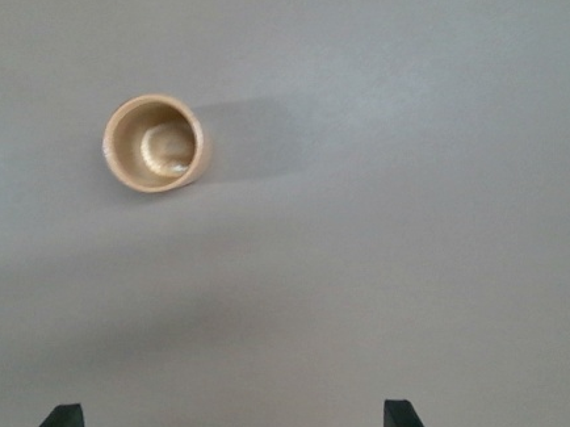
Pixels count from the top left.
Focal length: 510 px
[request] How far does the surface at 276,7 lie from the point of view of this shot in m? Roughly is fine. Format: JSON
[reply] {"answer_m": 0.53}
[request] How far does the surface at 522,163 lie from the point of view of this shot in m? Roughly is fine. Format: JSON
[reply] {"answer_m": 0.55}
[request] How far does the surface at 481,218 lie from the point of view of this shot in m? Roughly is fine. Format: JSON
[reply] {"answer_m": 0.55}
